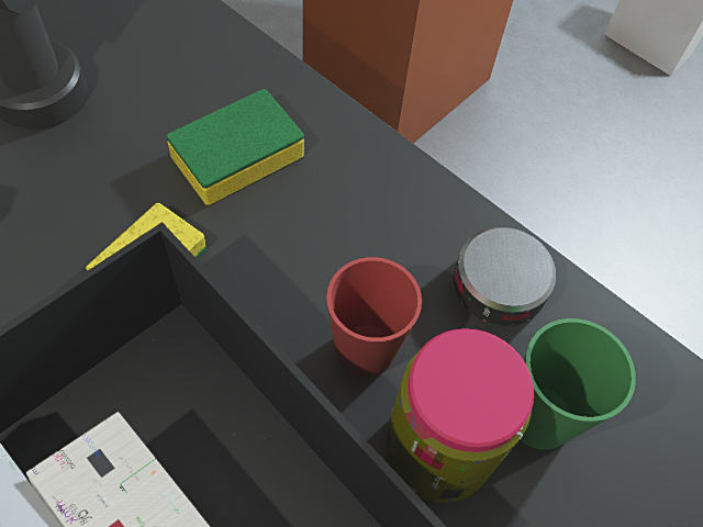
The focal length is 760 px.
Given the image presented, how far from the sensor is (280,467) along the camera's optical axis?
591 mm

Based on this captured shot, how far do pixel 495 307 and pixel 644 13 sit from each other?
4.517 feet

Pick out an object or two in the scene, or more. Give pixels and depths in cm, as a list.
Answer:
- cup (575,380): 60.7 cm
- can (503,276): 65.2 cm
- jar (458,414): 47.7 cm
- sponge (235,146): 70.8 cm

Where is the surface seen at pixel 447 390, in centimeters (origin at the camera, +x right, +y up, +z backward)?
(6.1, -8.0, -48.5)

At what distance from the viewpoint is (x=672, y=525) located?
0.589 metres

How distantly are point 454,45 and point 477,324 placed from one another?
95.1 cm

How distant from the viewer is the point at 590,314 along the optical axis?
0.678 meters

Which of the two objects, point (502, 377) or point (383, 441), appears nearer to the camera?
point (502, 377)

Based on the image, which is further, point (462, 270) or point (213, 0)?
point (213, 0)

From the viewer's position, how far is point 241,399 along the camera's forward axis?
617 millimetres

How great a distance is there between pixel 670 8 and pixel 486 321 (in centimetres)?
133.7

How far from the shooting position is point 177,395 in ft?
2.019

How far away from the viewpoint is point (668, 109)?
175.2 cm

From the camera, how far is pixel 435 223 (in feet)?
2.354

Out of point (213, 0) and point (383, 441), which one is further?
point (213, 0)

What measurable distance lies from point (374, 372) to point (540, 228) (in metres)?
1.023

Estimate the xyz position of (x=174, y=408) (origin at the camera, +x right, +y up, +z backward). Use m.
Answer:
(-0.142, -0.116, -0.610)

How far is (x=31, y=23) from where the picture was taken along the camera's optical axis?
2.210 ft
